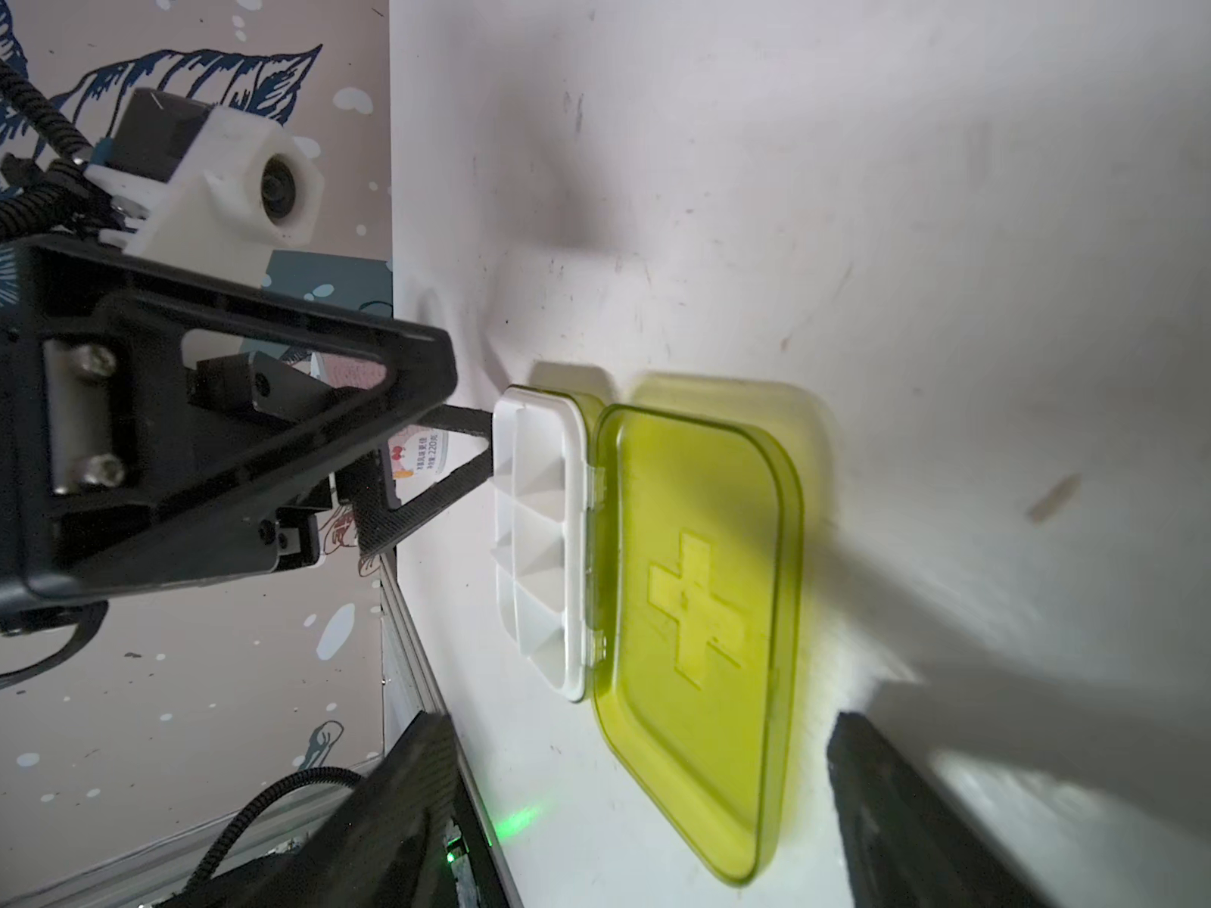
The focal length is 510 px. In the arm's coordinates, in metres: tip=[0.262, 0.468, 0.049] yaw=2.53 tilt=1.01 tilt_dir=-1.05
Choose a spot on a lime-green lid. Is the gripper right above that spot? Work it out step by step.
Lime-green lid: pixel (697, 614)
Spot straight below the gripper: (763, 685)
Gap right in the picture ≈ -0.022 m
Gap up in the picture ≈ 0.008 m
Picture right, in the arm's axes = (cos(yaw), sin(yaw)) = (cos(2.53), sin(2.53)) = (-0.819, 0.574)
Picture up, in the arm's axes = (-sin(yaw), cos(yaw)) = (-0.574, -0.819)
Move = gap right * picture right + gap up * picture up = -0.022 * (-0.819, 0.574) + 0.008 * (-0.574, -0.819) = (0.013, -0.019) m
Target = tip + move = (0.262, 0.468) + (0.013, -0.019) = (0.275, 0.449) m
Distance to move = sqrt(0.013^2 + (-0.019)^2) = 0.023 m
Lined up (within 0.02 m)? 0.023 >= 0.02, so no
